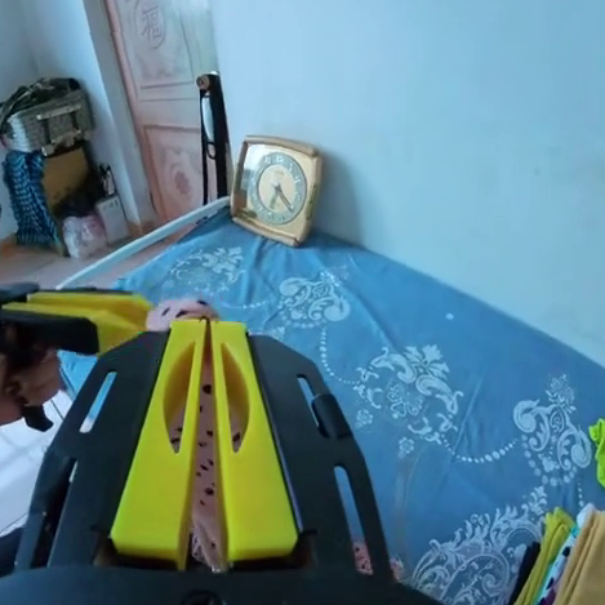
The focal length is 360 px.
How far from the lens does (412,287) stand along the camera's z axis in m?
1.109

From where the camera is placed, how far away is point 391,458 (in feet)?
2.288

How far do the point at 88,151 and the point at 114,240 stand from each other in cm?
68.9

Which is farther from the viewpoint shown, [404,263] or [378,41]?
[404,263]

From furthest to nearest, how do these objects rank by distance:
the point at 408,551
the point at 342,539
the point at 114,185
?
the point at 114,185
the point at 408,551
the point at 342,539

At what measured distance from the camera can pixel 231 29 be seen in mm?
1066

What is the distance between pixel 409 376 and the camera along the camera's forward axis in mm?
861

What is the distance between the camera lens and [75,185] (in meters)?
2.064

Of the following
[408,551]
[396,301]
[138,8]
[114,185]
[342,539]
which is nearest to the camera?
[342,539]

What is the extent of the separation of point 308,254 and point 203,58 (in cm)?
94.9

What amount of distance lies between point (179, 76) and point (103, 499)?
5.979ft

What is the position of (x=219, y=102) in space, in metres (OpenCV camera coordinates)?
(-0.290, -0.808, 1.315)

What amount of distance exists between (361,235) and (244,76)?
70.1cm

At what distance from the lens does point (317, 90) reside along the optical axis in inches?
41.32

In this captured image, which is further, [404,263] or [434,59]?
[404,263]

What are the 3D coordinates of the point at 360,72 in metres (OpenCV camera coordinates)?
(0.198, -0.649, 0.941)

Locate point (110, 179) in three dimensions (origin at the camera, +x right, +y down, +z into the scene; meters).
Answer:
(-1.246, -0.858, 2.125)

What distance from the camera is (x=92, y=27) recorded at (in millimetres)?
1437

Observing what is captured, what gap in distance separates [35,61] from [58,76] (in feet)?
1.281

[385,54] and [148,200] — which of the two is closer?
[385,54]

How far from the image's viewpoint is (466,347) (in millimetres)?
930

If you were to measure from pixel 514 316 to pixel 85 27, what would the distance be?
2.405 meters

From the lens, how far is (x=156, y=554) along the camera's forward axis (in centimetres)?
5.0
